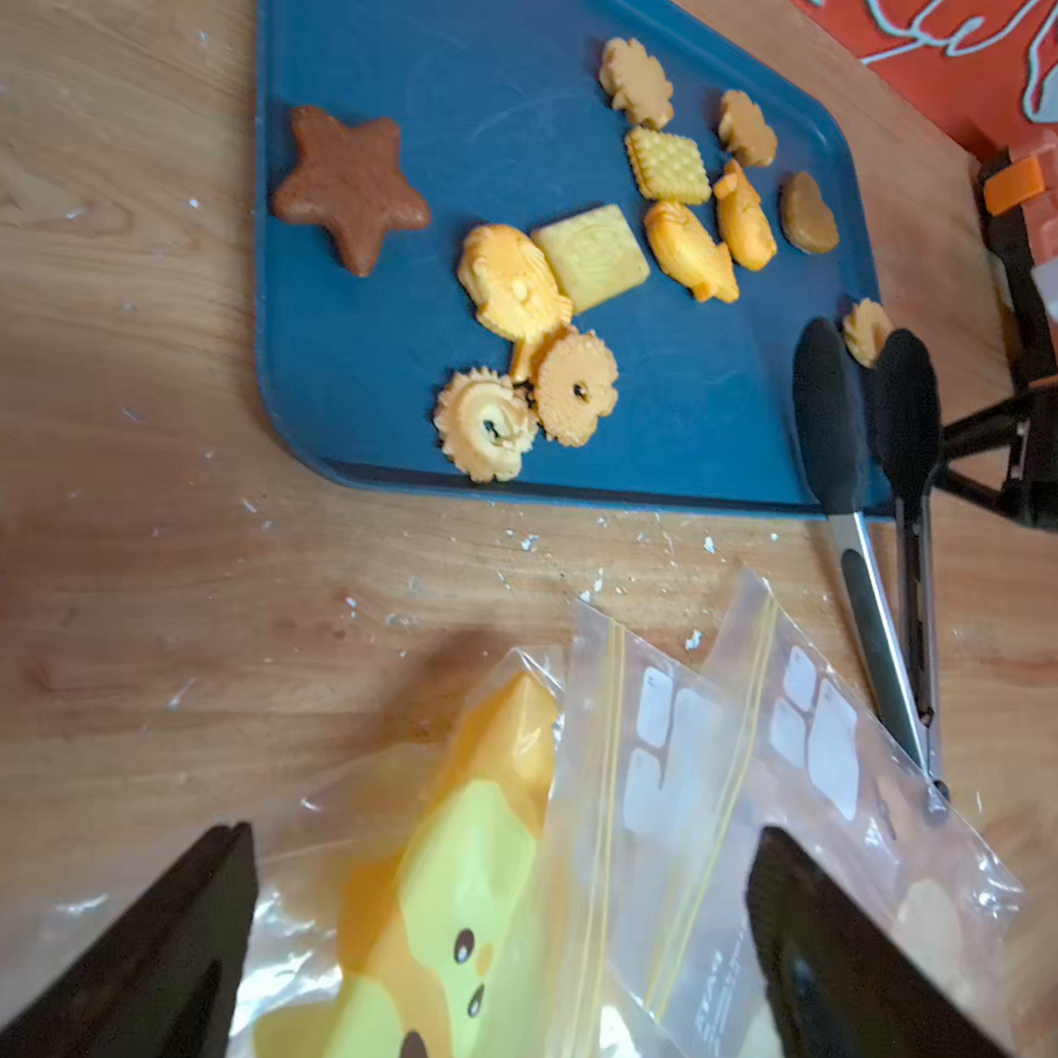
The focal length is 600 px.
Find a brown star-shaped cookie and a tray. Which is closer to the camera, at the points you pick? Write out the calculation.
Brown star-shaped cookie: at (348, 191), depth: about 19.5 cm
Tray: at (485, 83), depth: about 25.7 cm
Comparison: 19.5 < 25.7
Answer: brown star-shaped cookie
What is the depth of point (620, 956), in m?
0.200
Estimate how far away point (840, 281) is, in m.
0.390
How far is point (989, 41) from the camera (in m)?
0.517
